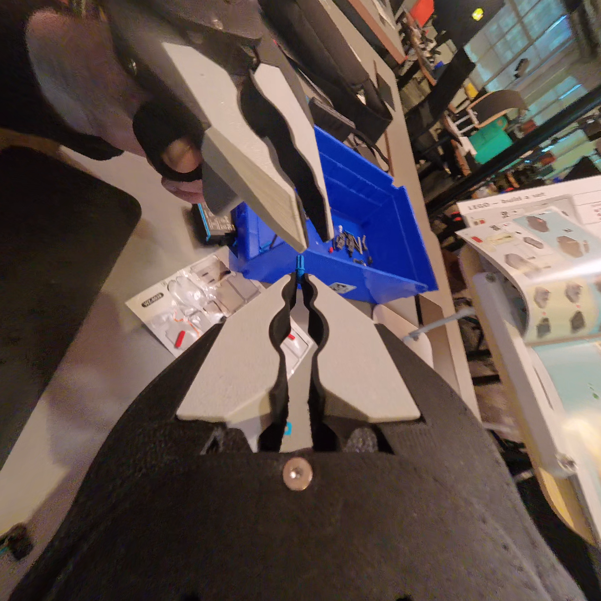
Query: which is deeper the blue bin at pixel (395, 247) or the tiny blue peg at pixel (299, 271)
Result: the blue bin
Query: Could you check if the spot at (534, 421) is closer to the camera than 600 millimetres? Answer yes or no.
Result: yes
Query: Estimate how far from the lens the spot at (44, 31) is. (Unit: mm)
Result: 129 millimetres
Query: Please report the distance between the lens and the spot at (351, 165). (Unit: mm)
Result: 401 millimetres
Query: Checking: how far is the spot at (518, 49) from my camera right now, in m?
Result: 4.86 metres
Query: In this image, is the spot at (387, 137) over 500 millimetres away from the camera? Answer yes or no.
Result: yes
